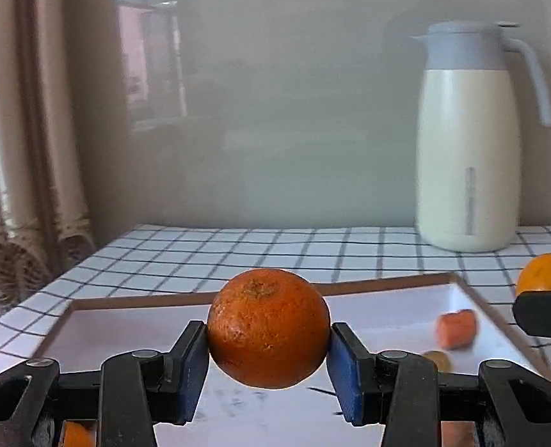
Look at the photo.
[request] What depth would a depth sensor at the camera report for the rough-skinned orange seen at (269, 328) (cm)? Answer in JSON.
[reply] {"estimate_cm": 13.6}
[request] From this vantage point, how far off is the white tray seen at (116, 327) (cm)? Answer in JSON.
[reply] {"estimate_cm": 38.9}
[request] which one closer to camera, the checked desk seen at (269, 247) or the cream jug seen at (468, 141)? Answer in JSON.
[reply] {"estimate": "cream jug"}
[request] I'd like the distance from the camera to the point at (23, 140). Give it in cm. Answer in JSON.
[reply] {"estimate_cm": 66.3}
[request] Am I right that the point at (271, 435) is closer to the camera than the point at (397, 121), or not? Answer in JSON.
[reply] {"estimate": true}
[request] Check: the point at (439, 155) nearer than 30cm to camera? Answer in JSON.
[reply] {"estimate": false}
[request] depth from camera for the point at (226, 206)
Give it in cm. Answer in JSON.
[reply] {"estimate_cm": 74.0}
